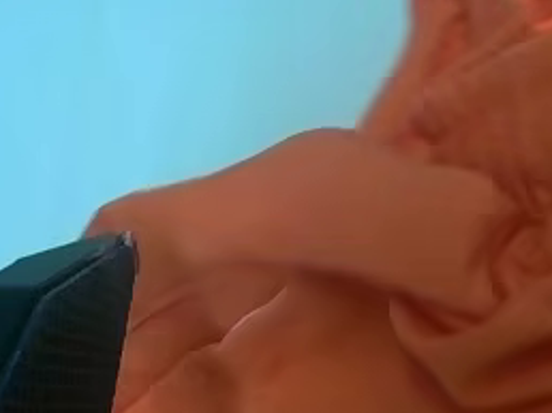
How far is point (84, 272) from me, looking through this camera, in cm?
Estimated at 8.7 cm.

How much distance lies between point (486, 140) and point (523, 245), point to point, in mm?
Roughly 15 mm.

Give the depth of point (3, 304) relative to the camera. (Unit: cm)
Close to 7.8 cm.

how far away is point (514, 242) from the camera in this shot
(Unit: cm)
10.8 cm, roughly.

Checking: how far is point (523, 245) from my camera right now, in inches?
Around 4.2 in.

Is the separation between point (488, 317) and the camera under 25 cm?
Yes

